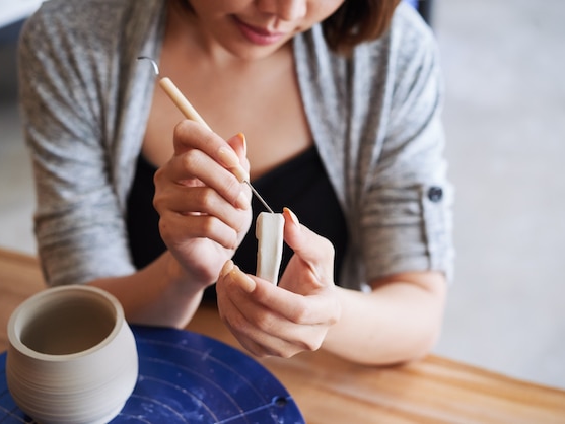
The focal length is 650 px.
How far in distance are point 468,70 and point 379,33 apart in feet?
6.83

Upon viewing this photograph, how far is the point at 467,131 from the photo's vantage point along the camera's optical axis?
2494mm

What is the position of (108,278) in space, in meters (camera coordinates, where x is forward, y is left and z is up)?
(0.85, 0.23, -0.09)

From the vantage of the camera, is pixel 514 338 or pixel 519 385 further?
pixel 514 338

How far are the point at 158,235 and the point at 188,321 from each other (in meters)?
0.19

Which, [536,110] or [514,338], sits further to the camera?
[536,110]

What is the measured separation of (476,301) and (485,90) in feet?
3.77

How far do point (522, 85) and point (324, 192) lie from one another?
6.69 feet

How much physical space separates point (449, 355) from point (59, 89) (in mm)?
1263

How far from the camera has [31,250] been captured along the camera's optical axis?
205cm

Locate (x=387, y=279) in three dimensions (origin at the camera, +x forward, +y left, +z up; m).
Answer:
(0.90, -0.15, -0.09)

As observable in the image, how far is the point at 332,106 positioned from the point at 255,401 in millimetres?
441

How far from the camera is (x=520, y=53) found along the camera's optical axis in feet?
9.55

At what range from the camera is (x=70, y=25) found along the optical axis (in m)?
0.91

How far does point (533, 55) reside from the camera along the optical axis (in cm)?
289

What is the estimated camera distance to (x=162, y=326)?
2.59 ft

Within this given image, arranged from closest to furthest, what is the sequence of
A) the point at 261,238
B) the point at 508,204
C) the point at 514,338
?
the point at 261,238, the point at 514,338, the point at 508,204

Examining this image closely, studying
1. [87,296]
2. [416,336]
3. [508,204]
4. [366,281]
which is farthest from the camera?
[508,204]

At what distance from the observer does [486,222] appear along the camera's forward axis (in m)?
2.12

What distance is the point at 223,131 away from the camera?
0.92m

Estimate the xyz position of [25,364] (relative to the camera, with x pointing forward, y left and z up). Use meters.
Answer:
(0.58, 0.23, -0.14)

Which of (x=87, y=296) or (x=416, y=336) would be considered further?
(x=416, y=336)

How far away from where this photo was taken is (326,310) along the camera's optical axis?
583mm
